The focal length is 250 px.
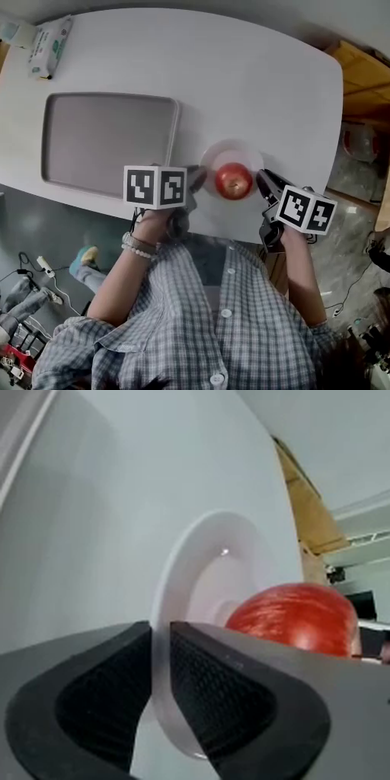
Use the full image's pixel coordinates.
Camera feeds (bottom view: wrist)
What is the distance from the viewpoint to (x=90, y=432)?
0.415ft

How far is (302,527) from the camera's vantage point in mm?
1439

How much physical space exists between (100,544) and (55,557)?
0.028 m

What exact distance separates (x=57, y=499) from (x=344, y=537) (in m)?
2.125

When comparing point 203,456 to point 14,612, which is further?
point 203,456

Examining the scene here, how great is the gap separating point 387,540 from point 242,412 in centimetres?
365.0

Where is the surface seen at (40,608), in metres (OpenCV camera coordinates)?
(-0.069, 0.014, 0.104)

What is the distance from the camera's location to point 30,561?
0.101 m

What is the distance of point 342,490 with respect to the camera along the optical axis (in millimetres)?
1128

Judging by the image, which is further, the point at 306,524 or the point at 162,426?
the point at 306,524

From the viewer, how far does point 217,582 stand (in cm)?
16.0

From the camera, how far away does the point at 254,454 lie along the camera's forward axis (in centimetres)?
36.0

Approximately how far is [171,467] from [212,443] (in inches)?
3.94

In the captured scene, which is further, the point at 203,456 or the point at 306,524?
the point at 306,524

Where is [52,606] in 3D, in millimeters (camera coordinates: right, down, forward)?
(-65, 13, 109)

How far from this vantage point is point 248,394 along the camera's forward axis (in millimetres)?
526

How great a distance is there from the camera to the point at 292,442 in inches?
29.21
